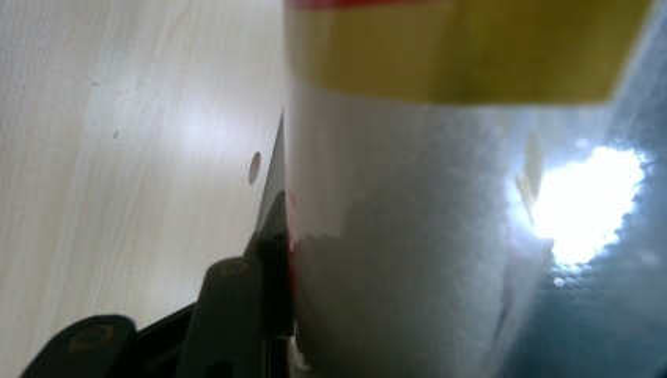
Depth-wise, pixel 227,133 exceeds pixel 106,55 by 0.183 m.
The picture puts pixel 206,60 at a depth of 0.292 m.
In camera coordinates, pixel 167,81 has a depth of 0.240 m.
